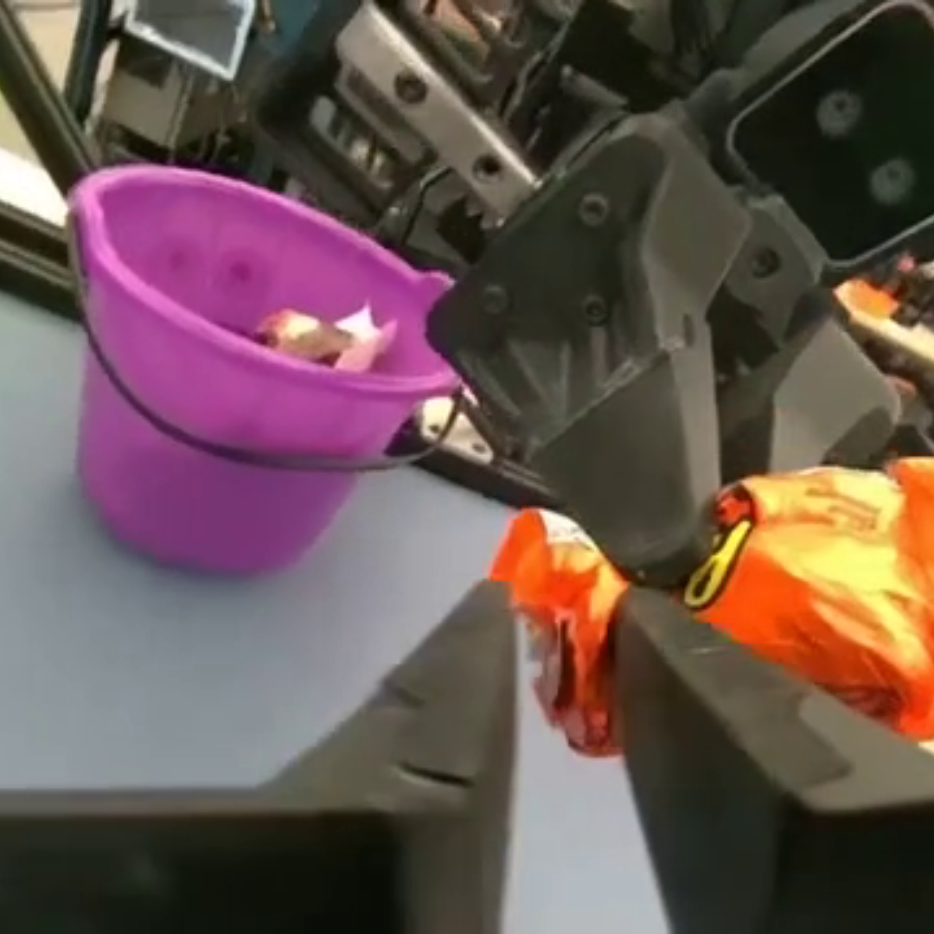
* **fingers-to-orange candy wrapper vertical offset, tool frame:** 0.004 meters up.
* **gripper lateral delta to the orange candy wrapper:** 0.035 meters to the right.
